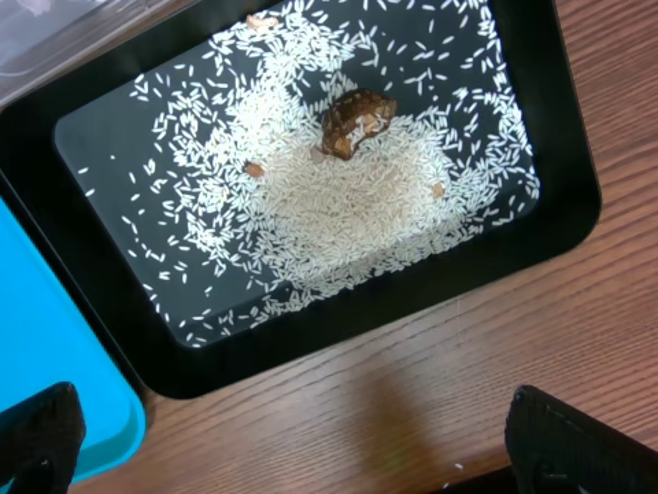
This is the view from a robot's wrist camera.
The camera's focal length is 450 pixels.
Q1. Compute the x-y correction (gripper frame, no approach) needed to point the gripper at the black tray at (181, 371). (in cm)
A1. In gripper coordinates, pointing the fingers straight at the black tray at (181, 371) calls for a shift of 7.2 cm left and 12.2 cm down.

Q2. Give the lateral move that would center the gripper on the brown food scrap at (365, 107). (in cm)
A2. 3.6 cm right to line up with the brown food scrap at (365, 107).

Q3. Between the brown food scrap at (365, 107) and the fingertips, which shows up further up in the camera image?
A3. The brown food scrap at (365, 107) is further up in the camera image.

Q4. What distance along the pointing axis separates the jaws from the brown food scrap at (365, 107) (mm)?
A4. The brown food scrap at (365, 107): 163 mm.

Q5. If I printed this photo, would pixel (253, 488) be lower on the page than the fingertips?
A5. Yes.

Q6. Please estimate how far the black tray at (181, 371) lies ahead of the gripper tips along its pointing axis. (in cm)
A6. Close to 15.5 cm.

